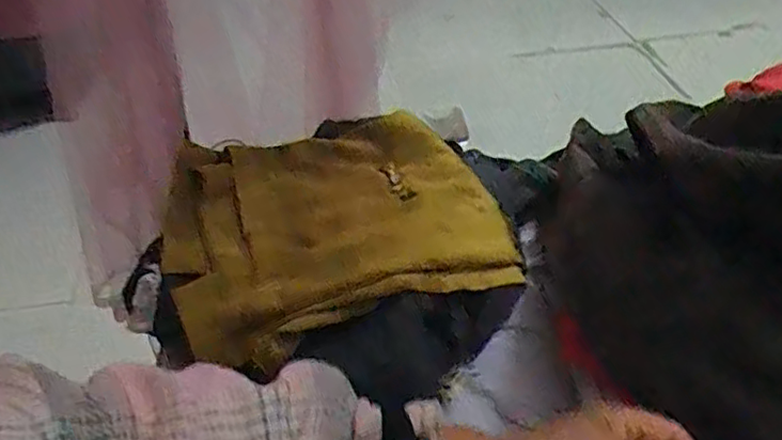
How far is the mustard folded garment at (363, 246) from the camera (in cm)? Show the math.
Opposite edges: (164, 280), (490, 193)
Physical span ≈ 32.0 cm
Span in the image = sqrt((490 - 164)^2 + (280 - 193)^2) = 337 px
Focal length ≈ 670 px
Depth = focal length * physical span / span in the image = 670 * 32.0 / 337 = 63.6 cm
